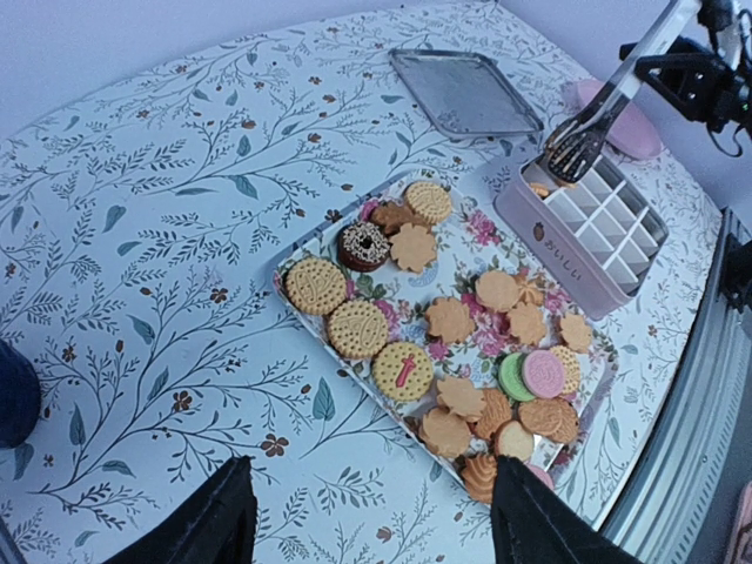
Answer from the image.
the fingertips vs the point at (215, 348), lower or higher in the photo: lower
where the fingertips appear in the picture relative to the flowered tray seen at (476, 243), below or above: below
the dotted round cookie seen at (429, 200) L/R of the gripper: right
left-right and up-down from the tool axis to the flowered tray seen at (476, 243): right: 0.102 m, then down: 0.050 m
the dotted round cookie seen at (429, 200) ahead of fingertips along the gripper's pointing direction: 0.319 m
